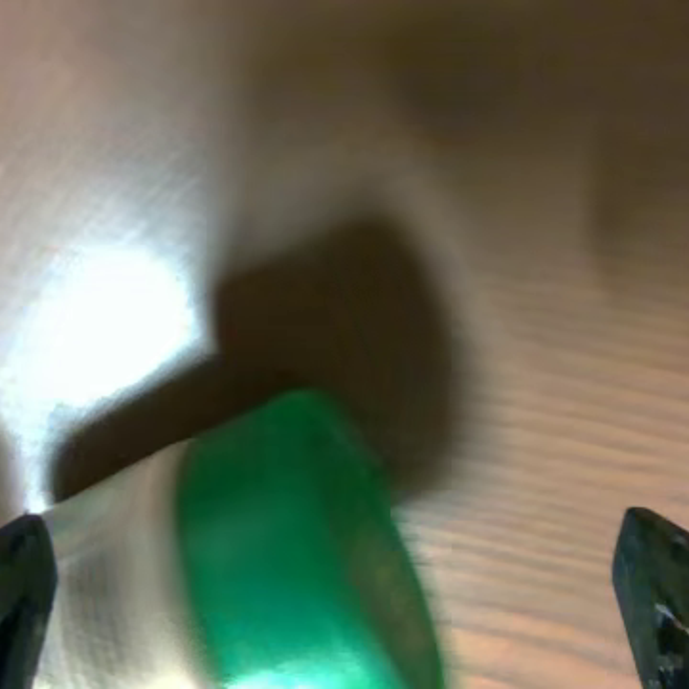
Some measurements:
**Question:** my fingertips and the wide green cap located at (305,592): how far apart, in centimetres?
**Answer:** Close to 0.7 centimetres.

